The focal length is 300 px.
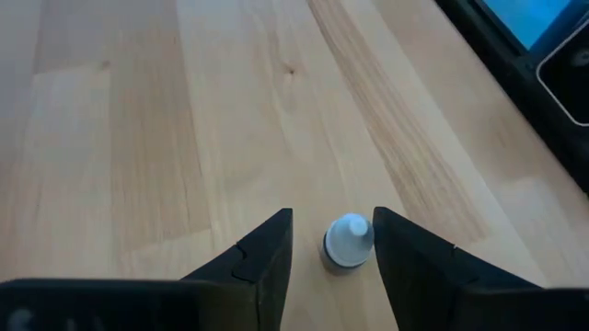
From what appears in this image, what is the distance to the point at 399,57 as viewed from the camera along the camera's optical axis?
0.19m

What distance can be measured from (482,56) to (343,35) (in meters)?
0.09

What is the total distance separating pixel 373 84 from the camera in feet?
0.58

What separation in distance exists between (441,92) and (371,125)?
50 millimetres

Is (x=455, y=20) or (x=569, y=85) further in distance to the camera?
(x=455, y=20)

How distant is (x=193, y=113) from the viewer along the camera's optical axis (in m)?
0.17

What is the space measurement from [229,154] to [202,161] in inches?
0.56

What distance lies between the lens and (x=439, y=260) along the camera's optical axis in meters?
0.07

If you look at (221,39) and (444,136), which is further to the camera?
(221,39)

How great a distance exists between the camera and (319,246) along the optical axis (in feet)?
0.44

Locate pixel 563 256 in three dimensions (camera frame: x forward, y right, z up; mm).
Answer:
(133, 120, -40)

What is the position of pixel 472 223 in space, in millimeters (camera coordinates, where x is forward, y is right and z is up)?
(140, 83, -26)

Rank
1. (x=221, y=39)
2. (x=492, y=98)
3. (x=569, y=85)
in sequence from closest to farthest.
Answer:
1. (x=569, y=85)
2. (x=492, y=98)
3. (x=221, y=39)

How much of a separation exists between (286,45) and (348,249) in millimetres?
136

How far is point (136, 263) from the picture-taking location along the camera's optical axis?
13.2 centimetres

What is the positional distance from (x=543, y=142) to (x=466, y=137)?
1.65 inches

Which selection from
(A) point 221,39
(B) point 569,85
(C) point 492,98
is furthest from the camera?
(A) point 221,39

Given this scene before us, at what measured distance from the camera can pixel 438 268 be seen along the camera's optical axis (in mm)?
63

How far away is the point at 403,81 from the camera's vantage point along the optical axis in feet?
0.58

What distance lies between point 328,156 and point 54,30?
0.674 feet

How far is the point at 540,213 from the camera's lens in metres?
0.14

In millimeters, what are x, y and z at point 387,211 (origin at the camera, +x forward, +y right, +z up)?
(102, 31, -14)

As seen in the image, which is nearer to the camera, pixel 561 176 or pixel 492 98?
pixel 561 176
